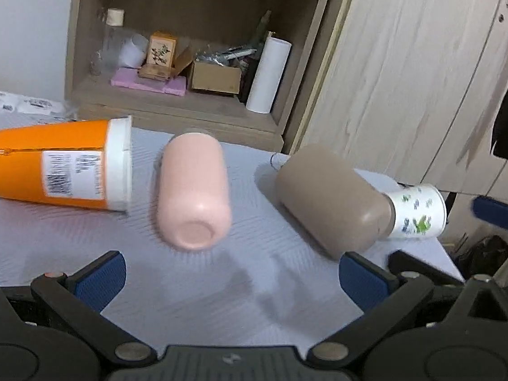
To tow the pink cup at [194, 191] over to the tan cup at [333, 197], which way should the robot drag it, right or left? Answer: Right
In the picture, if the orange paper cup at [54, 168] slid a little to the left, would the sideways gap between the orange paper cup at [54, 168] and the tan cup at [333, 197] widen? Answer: Yes
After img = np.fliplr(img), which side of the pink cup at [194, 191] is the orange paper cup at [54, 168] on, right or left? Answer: Right
